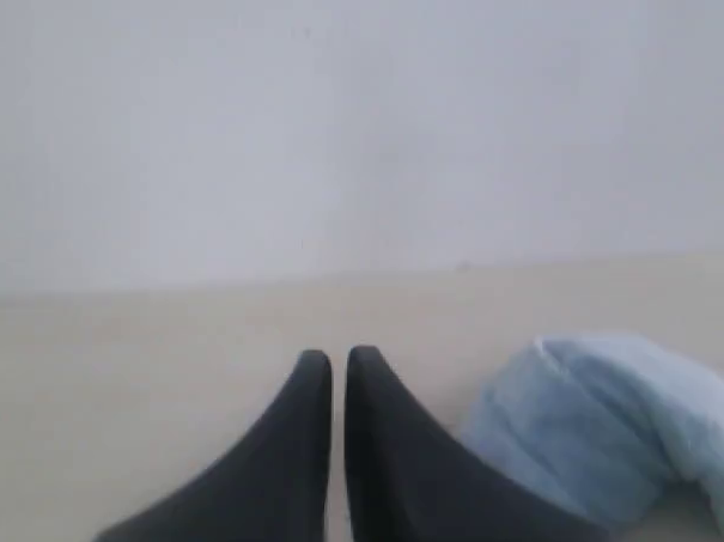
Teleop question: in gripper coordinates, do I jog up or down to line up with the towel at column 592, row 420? Down
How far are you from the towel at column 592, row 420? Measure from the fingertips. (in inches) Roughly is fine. Approximately 15 inches
